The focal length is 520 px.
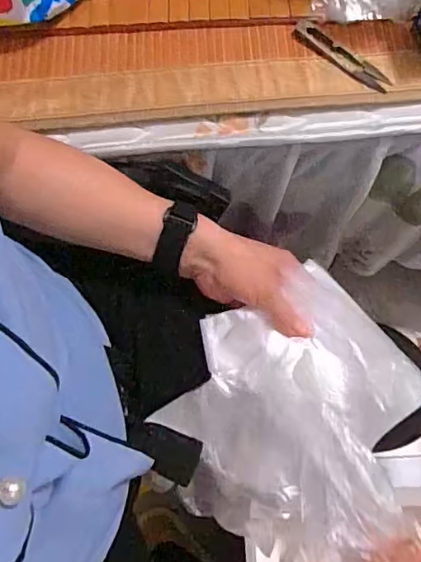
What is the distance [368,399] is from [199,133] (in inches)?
10.16

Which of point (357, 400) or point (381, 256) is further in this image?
point (381, 256)

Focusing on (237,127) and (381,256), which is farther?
(381,256)

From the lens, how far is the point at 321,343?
0.445 m

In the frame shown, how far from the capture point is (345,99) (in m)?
0.429

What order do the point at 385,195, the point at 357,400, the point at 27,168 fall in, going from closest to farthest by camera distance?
the point at 27,168
the point at 357,400
the point at 385,195

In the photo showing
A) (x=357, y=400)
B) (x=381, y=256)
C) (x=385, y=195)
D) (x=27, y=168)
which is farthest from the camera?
(x=381, y=256)

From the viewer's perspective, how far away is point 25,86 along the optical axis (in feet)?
1.439

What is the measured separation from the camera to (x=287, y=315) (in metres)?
0.438

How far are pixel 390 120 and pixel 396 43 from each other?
0.072 m

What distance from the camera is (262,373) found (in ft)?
1.450

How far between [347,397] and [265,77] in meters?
0.274

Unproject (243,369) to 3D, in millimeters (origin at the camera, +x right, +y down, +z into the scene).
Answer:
(27, 68, 443)

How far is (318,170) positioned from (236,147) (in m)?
0.089

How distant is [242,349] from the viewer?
1.453 feet

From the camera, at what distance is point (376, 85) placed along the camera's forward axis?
16.86 inches

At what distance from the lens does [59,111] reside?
438 mm

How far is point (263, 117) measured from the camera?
43.4cm

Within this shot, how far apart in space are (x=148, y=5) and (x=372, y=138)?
0.797 feet

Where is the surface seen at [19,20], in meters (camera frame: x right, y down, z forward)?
(-0.167, -0.229, 0.418)

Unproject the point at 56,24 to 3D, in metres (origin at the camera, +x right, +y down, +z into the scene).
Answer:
(-0.144, -0.242, 0.450)

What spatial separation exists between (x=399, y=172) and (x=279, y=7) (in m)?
0.193

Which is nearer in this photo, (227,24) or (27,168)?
(27,168)
